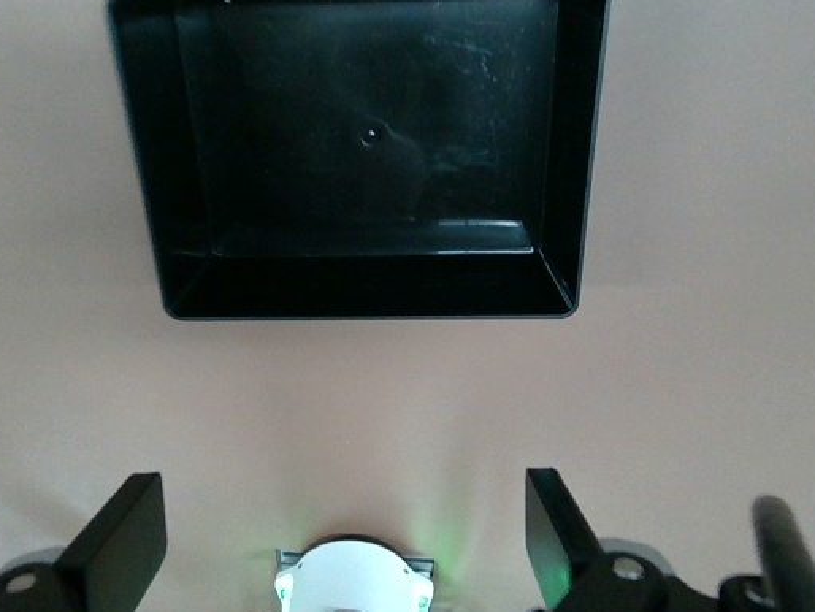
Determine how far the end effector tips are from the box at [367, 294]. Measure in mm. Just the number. 344
